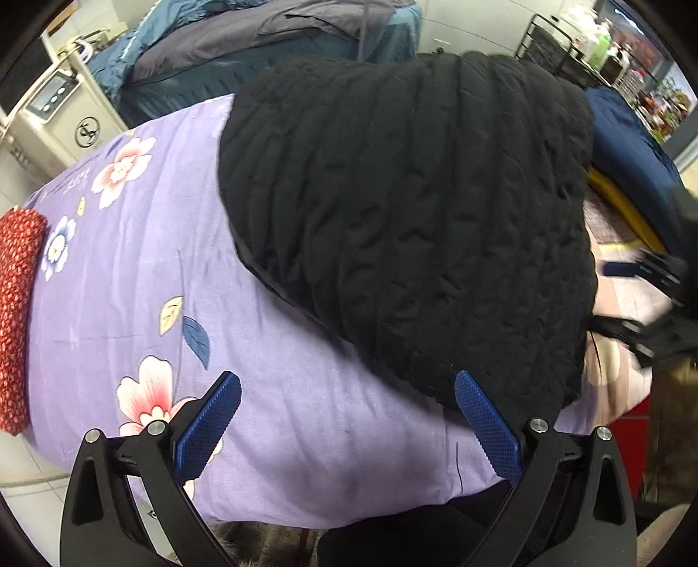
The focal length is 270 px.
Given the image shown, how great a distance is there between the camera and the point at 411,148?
0.115m

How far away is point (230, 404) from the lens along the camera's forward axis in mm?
97

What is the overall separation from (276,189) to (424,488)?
285 mm

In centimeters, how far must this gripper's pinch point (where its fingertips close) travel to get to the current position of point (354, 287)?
4.2

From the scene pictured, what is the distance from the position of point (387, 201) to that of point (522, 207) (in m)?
0.072

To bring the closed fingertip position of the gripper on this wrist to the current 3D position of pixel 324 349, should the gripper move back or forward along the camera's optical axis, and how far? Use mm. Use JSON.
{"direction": "forward", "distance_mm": 115}

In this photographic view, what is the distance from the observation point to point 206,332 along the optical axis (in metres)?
0.248

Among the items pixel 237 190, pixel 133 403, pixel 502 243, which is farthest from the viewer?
pixel 133 403

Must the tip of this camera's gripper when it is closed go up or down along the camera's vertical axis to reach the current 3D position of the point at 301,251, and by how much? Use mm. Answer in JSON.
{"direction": "up", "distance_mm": 59}

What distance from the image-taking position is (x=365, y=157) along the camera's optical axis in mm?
122

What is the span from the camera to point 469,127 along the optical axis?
10.4 centimetres

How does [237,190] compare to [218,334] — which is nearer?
[237,190]

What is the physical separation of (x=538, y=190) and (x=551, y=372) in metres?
0.137

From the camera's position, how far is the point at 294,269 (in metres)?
0.160

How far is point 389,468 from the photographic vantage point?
212 mm

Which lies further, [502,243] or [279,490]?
[279,490]

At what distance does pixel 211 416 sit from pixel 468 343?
0.135 m

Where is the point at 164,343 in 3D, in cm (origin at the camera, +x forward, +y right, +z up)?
(24.2, -20.4, -5.6)

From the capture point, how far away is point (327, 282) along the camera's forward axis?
6.02 inches

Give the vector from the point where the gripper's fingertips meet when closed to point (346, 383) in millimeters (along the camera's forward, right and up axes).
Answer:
(107, -2, -48)

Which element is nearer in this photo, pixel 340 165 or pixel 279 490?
pixel 340 165

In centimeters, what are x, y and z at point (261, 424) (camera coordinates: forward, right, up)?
(22.4, -8.3, -12.6)

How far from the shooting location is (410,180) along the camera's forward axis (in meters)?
0.119

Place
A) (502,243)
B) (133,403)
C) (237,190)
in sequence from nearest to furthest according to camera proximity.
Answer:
(502,243) → (237,190) → (133,403)

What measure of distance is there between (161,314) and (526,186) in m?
0.346

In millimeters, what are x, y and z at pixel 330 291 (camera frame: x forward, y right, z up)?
(156, -11, 1)

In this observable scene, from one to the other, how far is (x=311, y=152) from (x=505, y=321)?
145mm
